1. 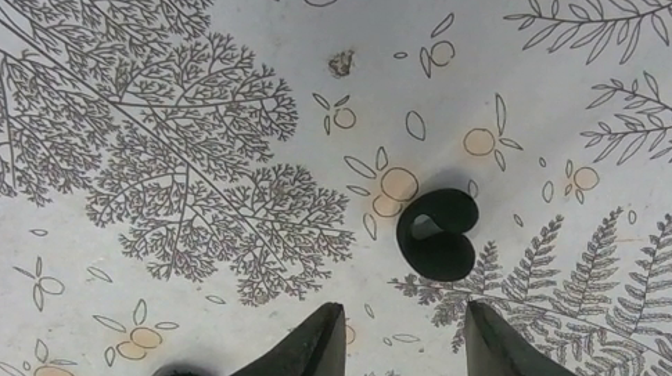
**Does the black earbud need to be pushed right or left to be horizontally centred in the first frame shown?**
left

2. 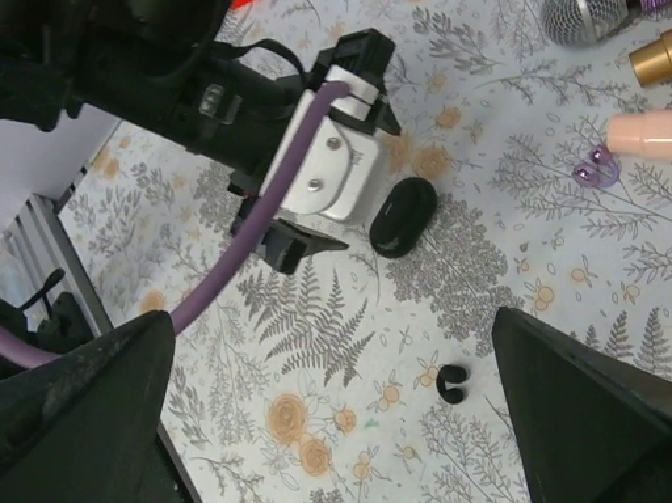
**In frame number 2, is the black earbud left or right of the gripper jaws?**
right

